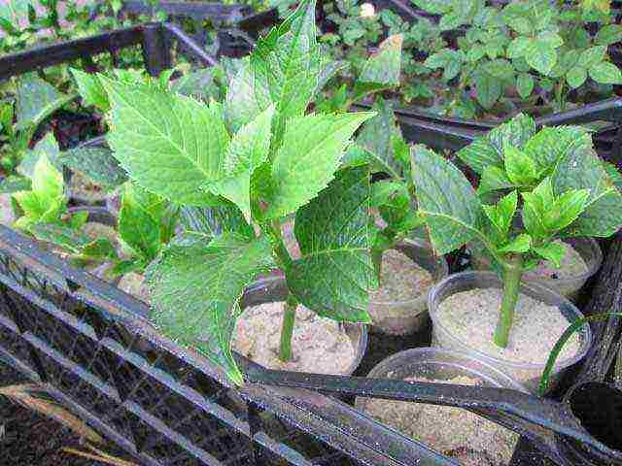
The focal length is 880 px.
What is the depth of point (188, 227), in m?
0.379
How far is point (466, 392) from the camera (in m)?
0.326
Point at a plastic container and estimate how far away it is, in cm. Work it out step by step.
Position in the image: (438, 371)
Edges: (372, 369), (526, 388)
Size in pixels = √((526 − 372)² + (388 − 369)²) = 155 px
True size ≈ 7.8 cm
Depth = focal length × true size / size in pixels = 880 × 7.8 / 155 = 44.3 cm
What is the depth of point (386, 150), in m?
0.460
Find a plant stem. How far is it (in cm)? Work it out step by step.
Position in the image: (508, 298)
Edges: (501, 347), (516, 254)
Size in pixels = √((516 − 501)² + (347 − 254)²) = 94 px
True size ≈ 4.6 cm
Depth = focal length × true size / size in pixels = 880 × 4.6 / 94 = 43.1 cm
